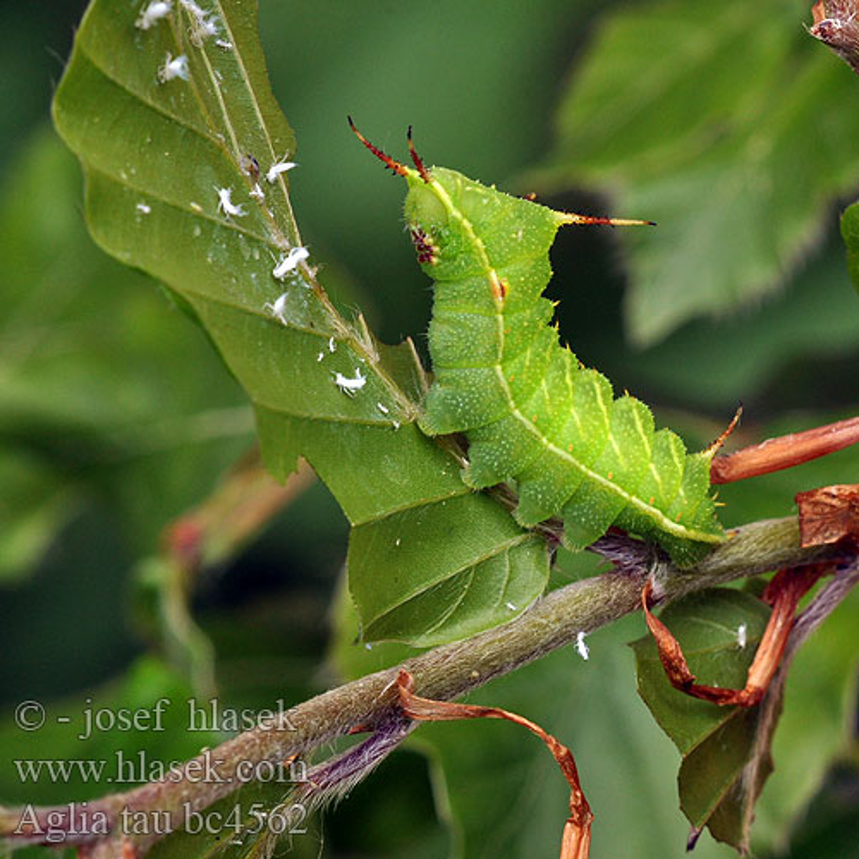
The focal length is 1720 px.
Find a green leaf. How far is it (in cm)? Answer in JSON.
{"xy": [705, 724], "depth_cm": 9.5}
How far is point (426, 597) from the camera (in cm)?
9.3
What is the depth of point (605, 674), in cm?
13.7
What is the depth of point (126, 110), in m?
0.087
